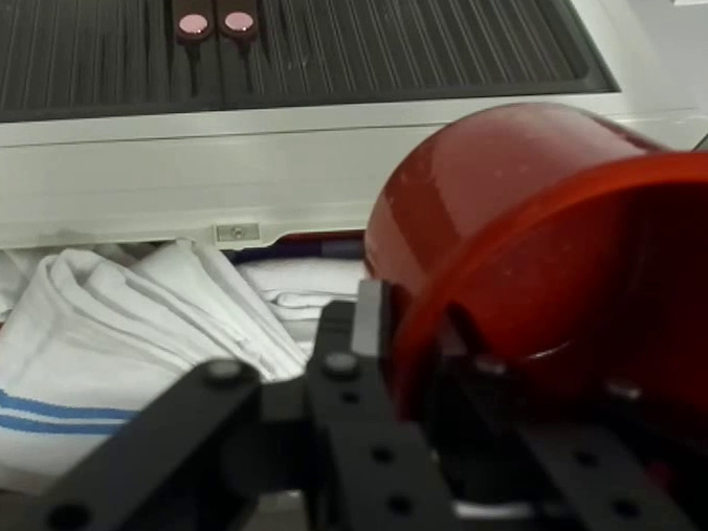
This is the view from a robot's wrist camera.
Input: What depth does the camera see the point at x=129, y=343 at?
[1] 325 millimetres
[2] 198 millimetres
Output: 1
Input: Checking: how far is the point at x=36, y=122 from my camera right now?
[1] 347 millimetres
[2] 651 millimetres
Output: 1
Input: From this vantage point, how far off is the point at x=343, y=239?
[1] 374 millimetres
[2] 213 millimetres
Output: 1
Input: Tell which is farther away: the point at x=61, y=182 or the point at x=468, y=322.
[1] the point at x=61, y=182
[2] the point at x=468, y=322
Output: 1
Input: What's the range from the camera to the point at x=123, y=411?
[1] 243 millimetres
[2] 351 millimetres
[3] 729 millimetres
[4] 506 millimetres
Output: 2
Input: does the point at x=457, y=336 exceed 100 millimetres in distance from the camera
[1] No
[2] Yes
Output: 2
